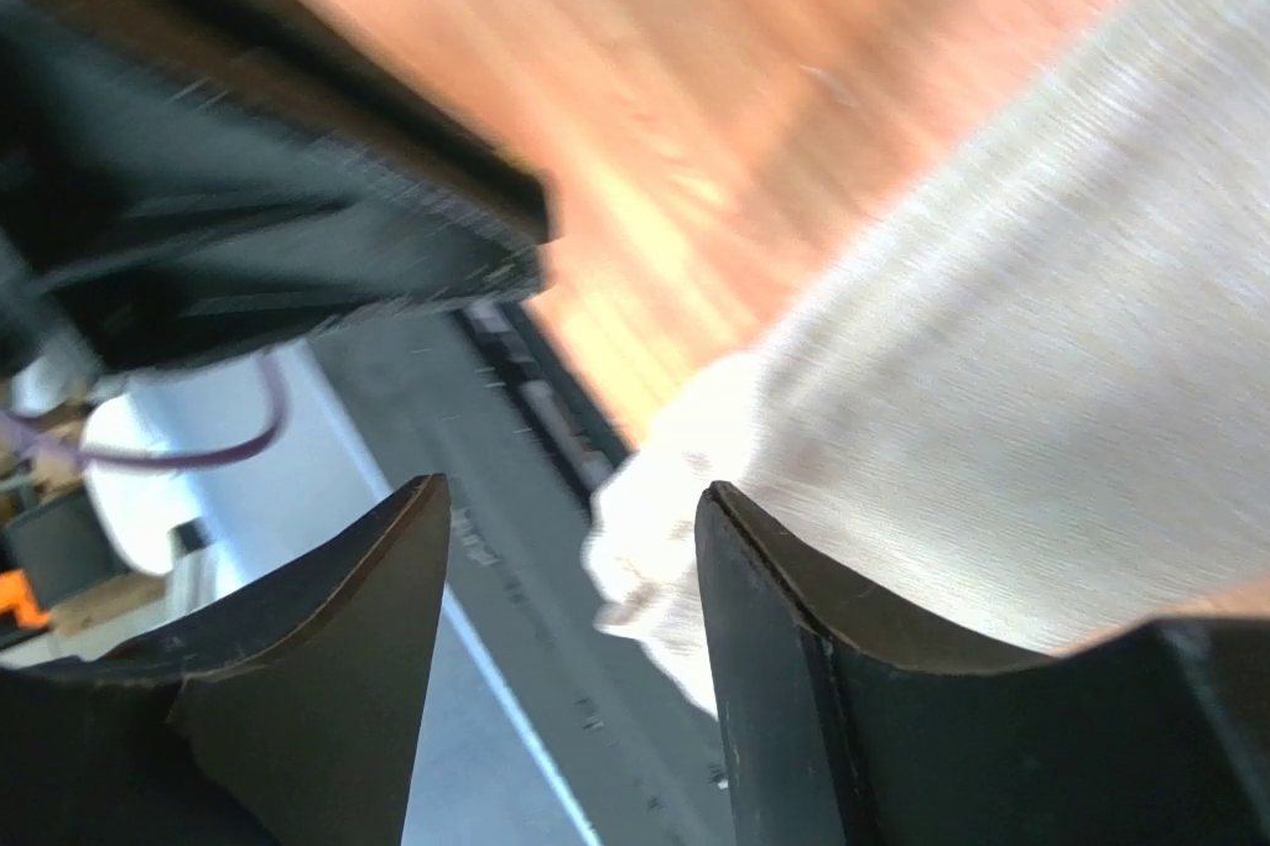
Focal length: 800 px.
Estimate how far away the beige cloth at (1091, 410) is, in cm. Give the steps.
True span ≈ 8.8 cm
Opposite edges: (905, 200), (1243, 582)
Span in pixels = sqrt((1243 - 905)^2 + (582 - 200)^2) = 510 px
Depth = focal length * true span / span in pixels = 800 * 8.8 / 510 = 13.8 cm
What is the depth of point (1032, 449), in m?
0.150
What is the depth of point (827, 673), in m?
0.070
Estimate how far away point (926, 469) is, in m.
0.165
